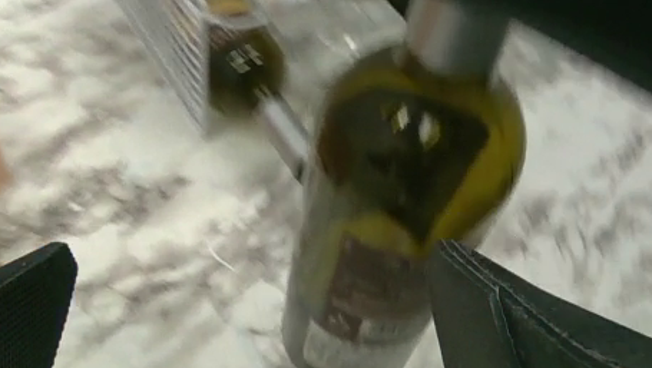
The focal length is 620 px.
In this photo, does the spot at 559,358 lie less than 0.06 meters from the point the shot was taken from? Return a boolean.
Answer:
false
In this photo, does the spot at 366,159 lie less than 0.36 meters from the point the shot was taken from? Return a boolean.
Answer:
true
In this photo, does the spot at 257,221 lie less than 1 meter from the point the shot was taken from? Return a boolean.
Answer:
true
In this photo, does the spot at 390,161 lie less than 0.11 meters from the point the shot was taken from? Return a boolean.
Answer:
false
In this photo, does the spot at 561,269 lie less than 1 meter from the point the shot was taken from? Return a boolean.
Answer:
true
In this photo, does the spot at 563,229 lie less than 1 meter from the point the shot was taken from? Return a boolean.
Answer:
true
